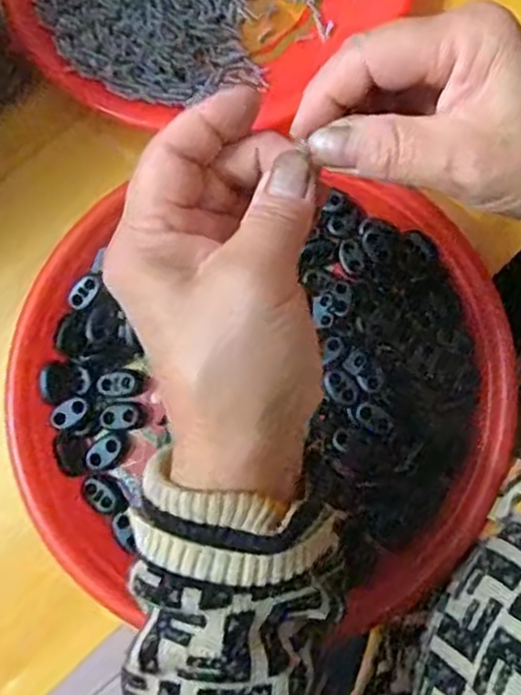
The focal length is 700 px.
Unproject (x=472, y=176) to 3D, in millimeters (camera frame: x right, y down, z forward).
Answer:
(69, -56, 216)

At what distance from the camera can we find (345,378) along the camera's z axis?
1.135 ft

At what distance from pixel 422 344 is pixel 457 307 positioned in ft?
0.084

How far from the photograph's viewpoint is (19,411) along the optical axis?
1.153 feet

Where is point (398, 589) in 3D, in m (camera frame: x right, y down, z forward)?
(0.066, 0.111, 0.334)

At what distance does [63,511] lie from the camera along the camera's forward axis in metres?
0.345

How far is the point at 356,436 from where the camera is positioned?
34.5 cm

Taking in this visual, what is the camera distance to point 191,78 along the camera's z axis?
379 millimetres

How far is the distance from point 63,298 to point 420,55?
21.9 cm

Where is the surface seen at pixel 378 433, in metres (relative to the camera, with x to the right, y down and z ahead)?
(0.060, 0.041, 0.345)

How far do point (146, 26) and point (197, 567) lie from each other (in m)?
0.283

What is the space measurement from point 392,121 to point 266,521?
0.448 feet

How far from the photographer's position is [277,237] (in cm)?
22.7

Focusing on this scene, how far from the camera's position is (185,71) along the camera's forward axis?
37.8 centimetres

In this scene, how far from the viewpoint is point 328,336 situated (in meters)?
0.346

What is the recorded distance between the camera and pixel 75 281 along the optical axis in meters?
0.363
